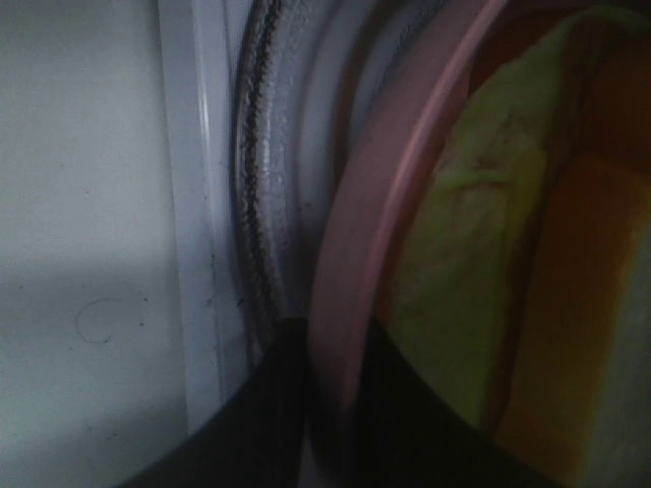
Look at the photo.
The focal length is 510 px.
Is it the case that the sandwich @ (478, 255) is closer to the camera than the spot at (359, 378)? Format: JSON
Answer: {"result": false}
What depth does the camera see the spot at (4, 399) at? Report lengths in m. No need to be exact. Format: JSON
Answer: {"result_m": 0.15}
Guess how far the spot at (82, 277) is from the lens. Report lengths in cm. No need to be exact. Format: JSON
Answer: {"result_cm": 16}
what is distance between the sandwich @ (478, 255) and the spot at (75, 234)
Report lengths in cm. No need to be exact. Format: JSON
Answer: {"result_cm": 12}
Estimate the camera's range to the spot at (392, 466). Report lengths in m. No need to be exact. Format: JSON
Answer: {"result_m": 0.07}
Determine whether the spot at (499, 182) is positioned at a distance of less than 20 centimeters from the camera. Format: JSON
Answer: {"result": true}
